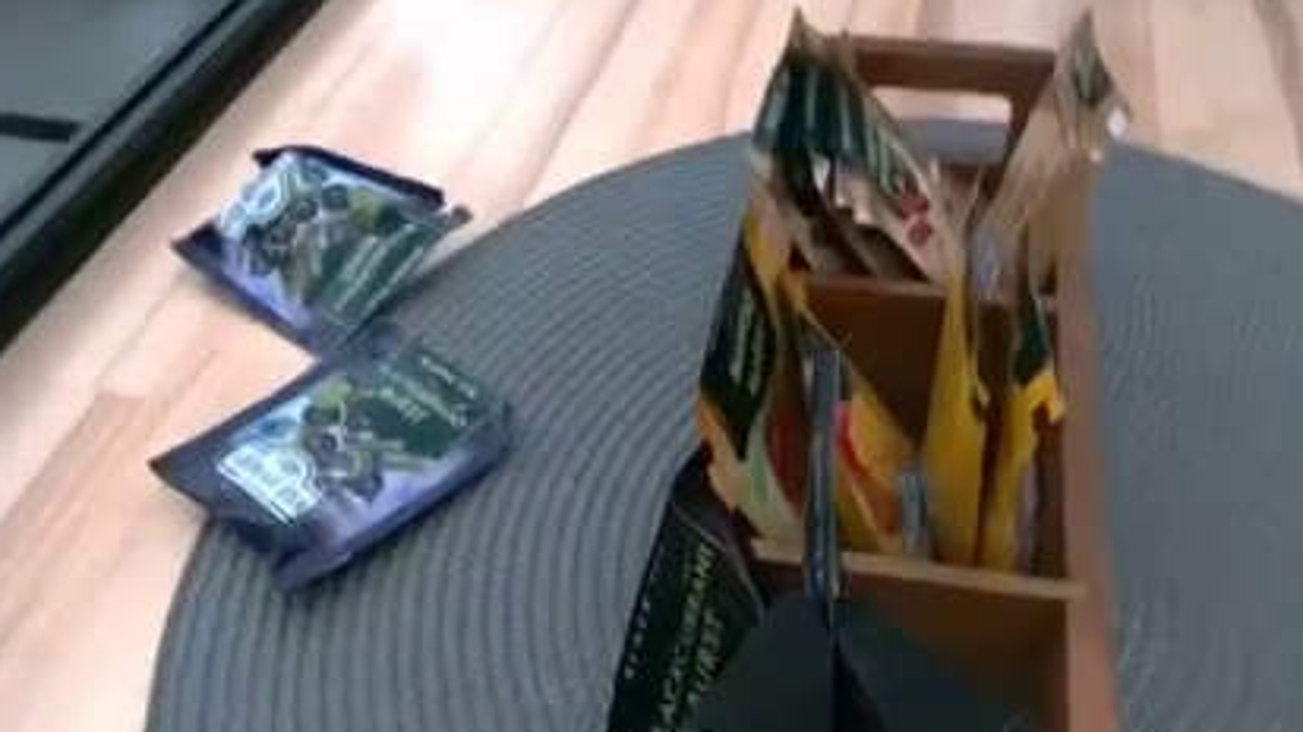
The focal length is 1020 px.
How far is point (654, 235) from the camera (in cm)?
32.5
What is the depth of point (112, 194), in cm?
33.8
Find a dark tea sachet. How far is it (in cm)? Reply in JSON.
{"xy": [380, 433], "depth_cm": 26.8}
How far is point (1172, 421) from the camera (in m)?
0.27
